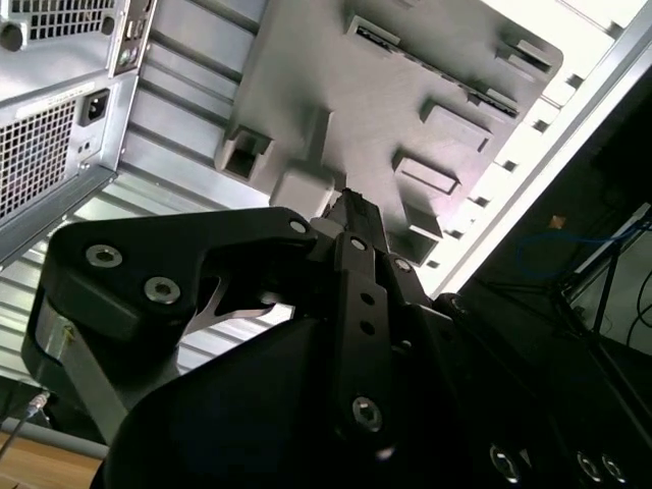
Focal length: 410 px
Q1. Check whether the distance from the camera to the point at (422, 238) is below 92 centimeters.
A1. Yes

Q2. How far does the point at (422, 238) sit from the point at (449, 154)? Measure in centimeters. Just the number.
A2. 8

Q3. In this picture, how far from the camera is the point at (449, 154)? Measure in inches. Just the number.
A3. 13

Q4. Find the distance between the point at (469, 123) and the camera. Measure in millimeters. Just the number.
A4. 318

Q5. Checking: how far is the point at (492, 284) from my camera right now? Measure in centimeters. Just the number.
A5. 137

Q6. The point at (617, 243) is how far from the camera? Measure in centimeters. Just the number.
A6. 114

